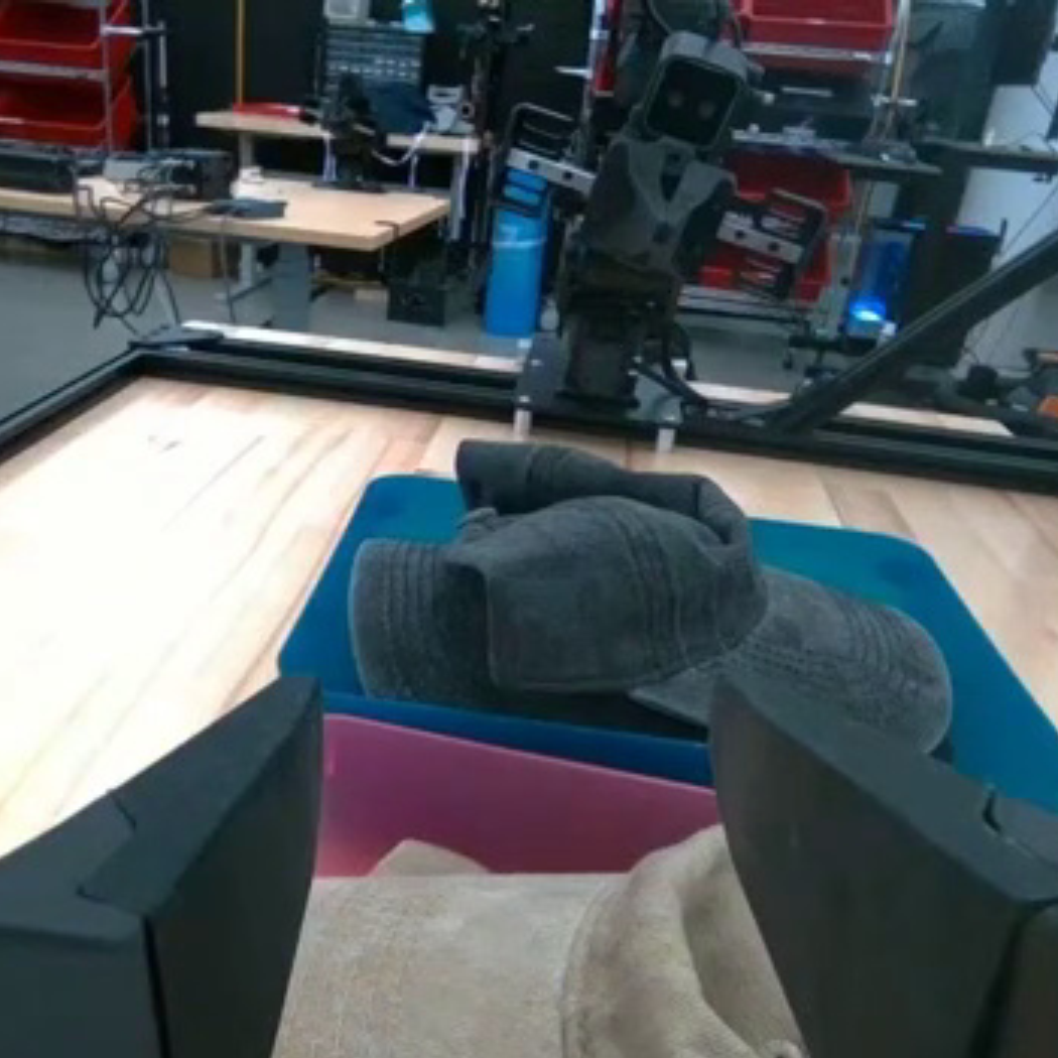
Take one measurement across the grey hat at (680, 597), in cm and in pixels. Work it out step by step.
Real span ~ 22.3 cm
Edges: (357, 560), (913, 624)
Apparent span = sqrt((913 - 357)**2 + (624 - 560)**2) = 560 px
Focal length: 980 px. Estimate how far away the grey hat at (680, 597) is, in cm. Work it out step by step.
Depth = focal length * real span / apparent span = 980 * 22.3 / 560 = 39.0 cm
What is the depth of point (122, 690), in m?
0.44
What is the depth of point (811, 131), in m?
3.42
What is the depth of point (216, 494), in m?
0.65
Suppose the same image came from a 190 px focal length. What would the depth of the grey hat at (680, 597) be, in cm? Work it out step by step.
Depth = focal length * real span / apparent span = 190 * 22.3 / 560 = 7.6 cm
